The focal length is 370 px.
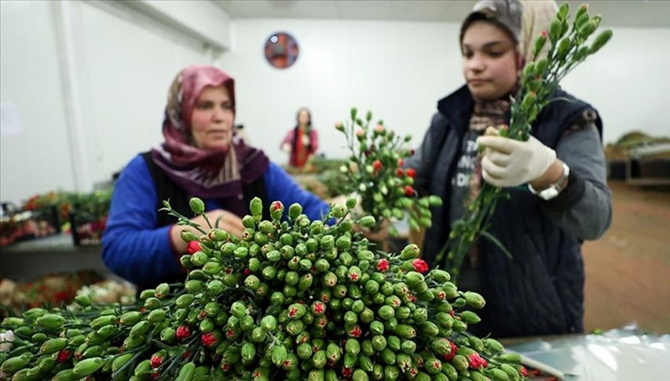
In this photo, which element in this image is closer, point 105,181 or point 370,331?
point 370,331

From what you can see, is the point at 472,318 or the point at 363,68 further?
the point at 363,68

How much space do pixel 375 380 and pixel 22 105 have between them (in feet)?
8.71

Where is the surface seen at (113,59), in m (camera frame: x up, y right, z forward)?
(1.19, -2.01, 3.39)

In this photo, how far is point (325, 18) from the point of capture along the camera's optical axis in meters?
1.16

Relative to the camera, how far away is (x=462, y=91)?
1.17 meters

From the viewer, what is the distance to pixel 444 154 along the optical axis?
1.21 m

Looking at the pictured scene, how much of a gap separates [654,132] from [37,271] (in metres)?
3.09

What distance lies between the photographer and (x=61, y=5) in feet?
4.88

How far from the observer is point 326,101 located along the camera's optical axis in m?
4.09

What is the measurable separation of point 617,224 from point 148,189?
1587 mm

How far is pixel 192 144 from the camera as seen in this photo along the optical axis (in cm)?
133

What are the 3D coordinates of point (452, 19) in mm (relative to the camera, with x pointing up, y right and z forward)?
(467, 322, 1021)

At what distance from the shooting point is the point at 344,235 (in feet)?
1.60

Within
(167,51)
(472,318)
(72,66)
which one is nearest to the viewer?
(472,318)

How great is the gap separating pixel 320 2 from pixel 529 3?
1.74 feet

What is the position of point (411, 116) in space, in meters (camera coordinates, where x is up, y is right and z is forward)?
(0.63, 0.65, 3.17)

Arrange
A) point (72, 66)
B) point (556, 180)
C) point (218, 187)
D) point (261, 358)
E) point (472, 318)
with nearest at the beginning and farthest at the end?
point (261, 358) → point (472, 318) → point (556, 180) → point (218, 187) → point (72, 66)

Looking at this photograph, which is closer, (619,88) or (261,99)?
(619,88)

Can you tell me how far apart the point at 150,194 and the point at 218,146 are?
0.87 feet

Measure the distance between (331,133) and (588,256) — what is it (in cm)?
278

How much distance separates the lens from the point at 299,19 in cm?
123

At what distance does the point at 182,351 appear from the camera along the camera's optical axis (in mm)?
452
